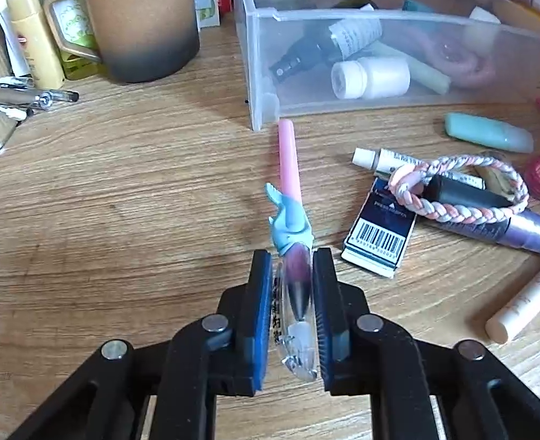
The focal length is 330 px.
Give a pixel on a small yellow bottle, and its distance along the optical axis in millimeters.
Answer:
(30, 39), 190 millimeters

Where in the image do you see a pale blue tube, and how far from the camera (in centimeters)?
[487,134], 18.1 centimeters

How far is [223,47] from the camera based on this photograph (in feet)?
0.867

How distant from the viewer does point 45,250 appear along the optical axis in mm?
154

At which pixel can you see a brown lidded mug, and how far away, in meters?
[138,5], 0.177 meters

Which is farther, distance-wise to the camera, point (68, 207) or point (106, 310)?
point (68, 207)

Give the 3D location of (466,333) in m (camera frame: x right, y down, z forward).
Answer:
(0.088, 0.055, 0.126)

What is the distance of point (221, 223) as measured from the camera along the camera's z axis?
0.164m

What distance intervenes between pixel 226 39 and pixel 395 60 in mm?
169

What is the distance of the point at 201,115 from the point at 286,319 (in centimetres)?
15.4

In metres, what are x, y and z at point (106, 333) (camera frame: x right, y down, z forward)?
(-0.074, 0.054, 0.132)

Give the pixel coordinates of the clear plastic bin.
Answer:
(403, 65)

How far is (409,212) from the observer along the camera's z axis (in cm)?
15.4

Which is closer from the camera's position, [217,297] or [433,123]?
[217,297]

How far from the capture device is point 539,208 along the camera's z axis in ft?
0.523

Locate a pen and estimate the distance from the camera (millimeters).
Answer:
(292,227), 132 millimeters

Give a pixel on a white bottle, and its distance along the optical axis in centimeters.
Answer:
(372, 78), 18.5 centimeters

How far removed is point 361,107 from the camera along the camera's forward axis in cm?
20.6

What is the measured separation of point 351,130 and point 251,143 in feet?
0.207

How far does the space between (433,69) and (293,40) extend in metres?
0.101

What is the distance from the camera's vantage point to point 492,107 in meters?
0.216

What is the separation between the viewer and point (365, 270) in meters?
0.147
